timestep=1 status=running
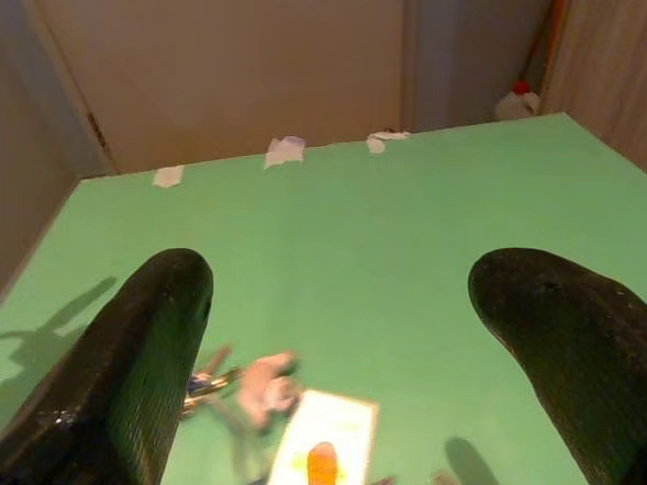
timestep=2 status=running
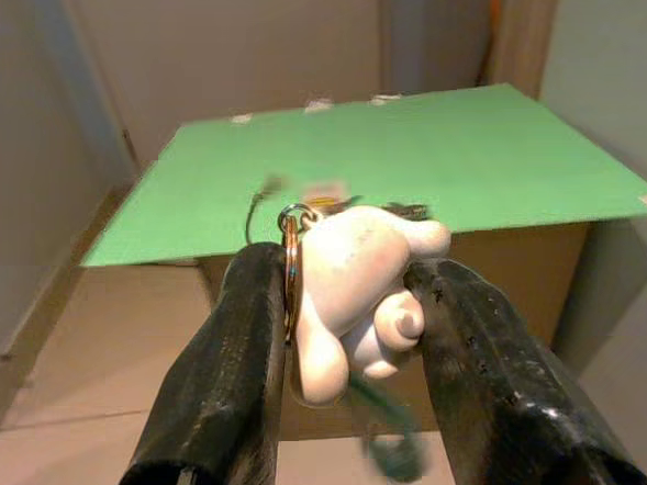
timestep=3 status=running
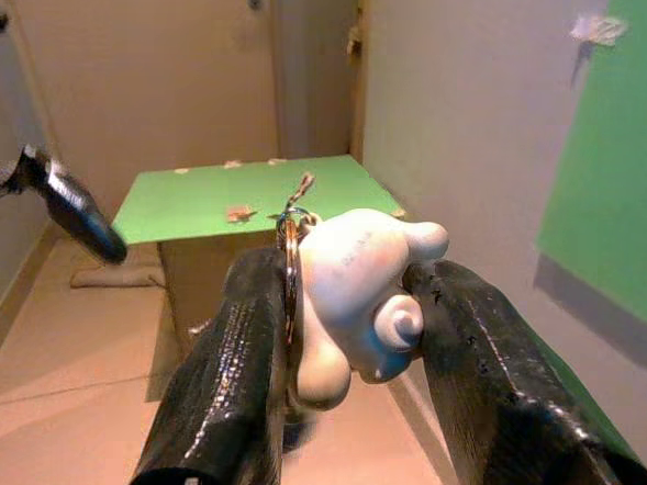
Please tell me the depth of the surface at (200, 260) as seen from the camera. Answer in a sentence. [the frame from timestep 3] I'd estimate 931 millimeters.
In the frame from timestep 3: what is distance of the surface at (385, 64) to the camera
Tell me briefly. Maybe 947 millimeters.
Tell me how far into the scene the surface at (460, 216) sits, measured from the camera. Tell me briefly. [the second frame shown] Maybe 467 millimeters.
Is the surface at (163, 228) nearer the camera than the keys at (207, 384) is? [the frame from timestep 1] Nope.
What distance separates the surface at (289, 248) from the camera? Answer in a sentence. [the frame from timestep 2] I'd estimate 95 millimeters.
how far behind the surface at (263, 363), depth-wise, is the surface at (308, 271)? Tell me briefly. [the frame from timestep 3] About 28 millimeters.
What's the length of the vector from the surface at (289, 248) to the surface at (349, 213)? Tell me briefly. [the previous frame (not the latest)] Looks like 16 millimeters.
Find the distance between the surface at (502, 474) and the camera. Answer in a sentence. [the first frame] It's roughly 245 millimeters from the lens.
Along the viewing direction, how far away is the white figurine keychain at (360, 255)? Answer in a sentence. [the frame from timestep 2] It's 92 millimeters away.
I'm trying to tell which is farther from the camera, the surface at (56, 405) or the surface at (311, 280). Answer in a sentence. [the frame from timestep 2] The surface at (56, 405) is further away.
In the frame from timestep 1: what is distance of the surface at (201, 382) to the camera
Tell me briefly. About 295 millimeters from the camera.
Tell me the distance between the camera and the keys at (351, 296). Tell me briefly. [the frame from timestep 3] 89 millimeters.
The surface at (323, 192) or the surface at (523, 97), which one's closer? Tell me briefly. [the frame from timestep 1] Going with the surface at (323, 192).
